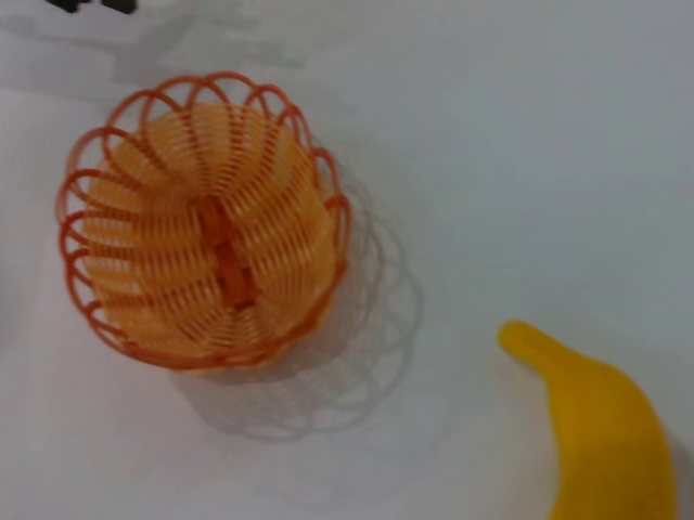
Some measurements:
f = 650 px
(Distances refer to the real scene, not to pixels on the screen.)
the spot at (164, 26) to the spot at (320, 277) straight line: 11in
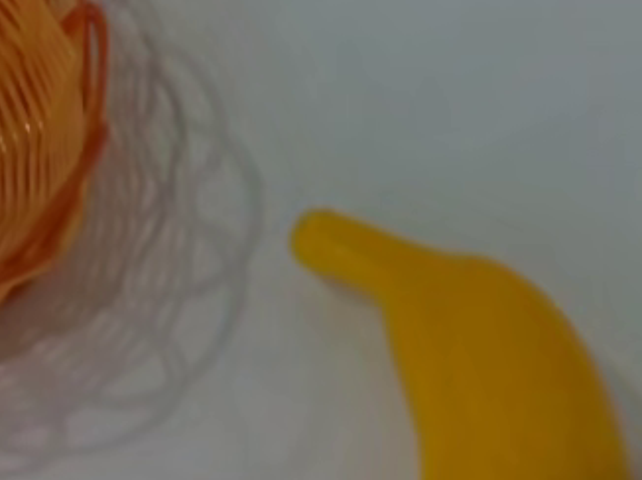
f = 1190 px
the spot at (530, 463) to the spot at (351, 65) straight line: 5in
